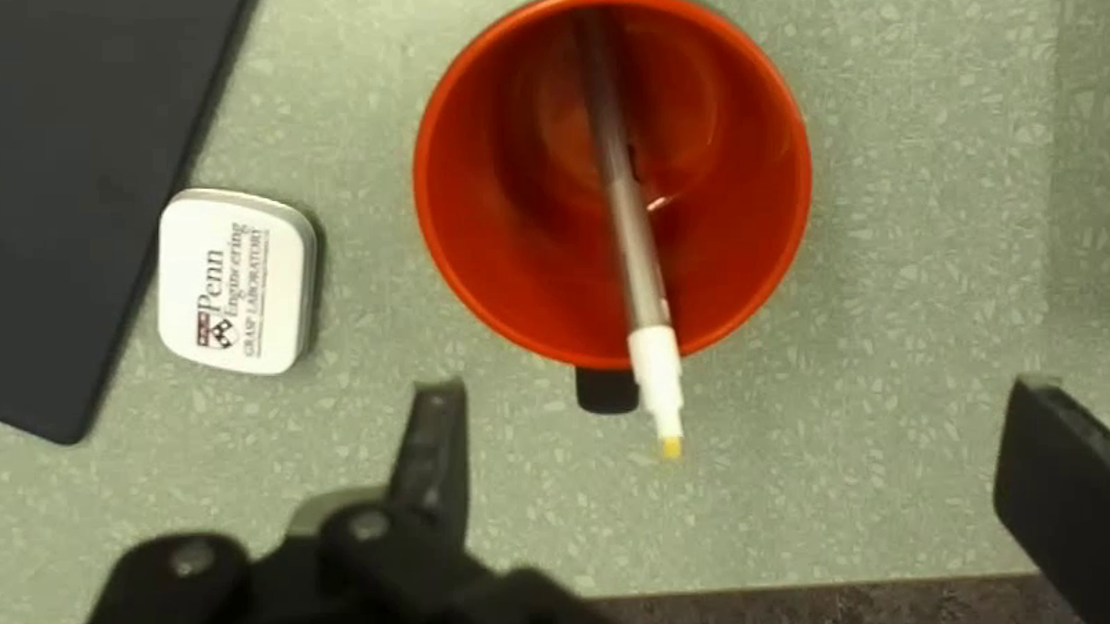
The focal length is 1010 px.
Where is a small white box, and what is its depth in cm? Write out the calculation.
Position in the image: (233, 240)
Edges: (158, 275), (312, 288)
Apparent size = √((312 - 158)² + (288 - 275)²) = 155 px
True size ≈ 5.1 cm
Distance = focal length · true size / apparent size = 1010 · 5.1 / 155 = 33.2 cm
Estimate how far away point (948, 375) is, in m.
0.33
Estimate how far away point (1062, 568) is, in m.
0.14
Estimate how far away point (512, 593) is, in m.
0.10
